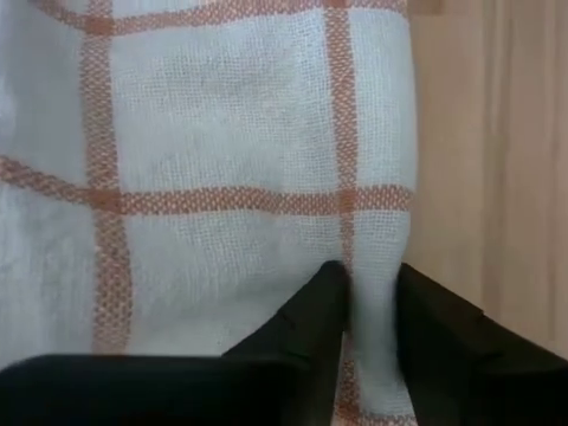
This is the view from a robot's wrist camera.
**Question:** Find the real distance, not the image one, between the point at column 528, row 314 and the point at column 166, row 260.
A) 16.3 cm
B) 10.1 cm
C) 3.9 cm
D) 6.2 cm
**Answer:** B)

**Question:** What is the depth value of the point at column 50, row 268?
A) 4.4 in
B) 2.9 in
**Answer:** A)

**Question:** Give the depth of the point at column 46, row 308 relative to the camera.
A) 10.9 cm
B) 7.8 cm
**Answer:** A)

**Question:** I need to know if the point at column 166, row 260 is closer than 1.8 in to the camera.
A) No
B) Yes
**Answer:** A)

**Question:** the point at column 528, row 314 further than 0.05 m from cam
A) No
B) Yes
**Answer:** B)

